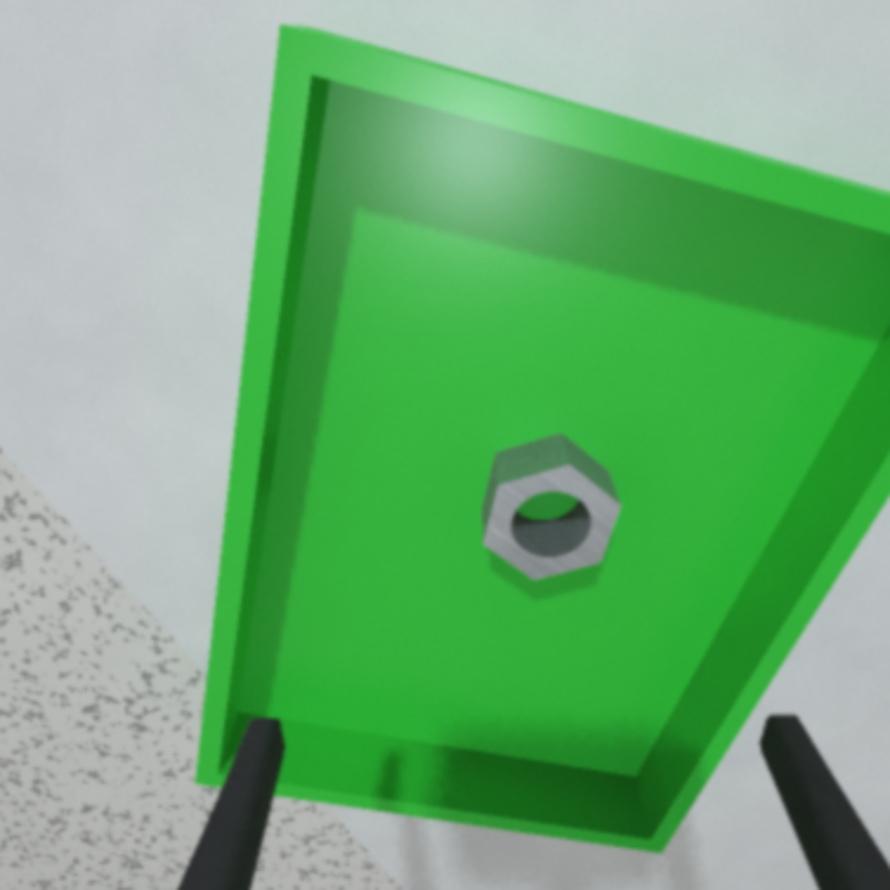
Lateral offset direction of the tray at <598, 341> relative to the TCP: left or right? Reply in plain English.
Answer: Right, no doubt.
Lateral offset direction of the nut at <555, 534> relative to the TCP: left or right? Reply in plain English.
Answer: Right, no doubt.
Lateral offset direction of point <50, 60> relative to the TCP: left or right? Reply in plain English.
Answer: Left, no doubt.
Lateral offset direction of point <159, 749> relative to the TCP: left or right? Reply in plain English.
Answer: Left, no doubt.
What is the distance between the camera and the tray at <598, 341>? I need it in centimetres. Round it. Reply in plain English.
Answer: 18 cm from the camera.
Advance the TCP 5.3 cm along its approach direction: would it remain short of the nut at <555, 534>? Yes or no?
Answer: yes
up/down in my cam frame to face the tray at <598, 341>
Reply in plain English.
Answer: Shift up.
